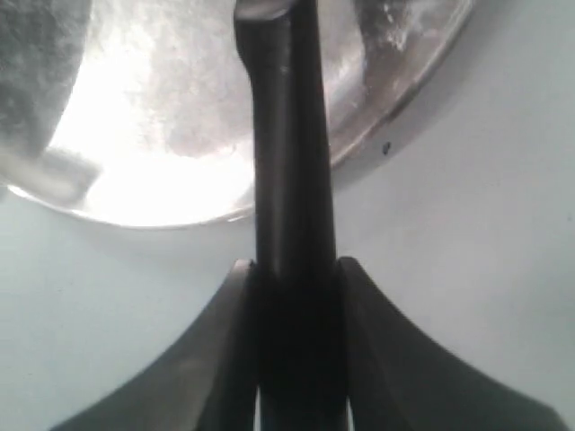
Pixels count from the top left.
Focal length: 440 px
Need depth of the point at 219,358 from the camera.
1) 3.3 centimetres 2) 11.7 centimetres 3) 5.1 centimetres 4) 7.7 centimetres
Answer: 4)
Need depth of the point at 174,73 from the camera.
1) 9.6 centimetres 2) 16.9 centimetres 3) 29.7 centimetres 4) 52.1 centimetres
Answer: 2)
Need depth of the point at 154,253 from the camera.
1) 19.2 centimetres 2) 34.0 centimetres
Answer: 1)
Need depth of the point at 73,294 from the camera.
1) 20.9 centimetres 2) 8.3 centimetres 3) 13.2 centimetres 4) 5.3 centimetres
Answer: 1)
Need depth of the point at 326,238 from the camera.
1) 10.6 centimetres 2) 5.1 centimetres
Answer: 1)
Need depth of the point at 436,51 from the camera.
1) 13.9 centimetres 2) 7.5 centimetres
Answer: 1)
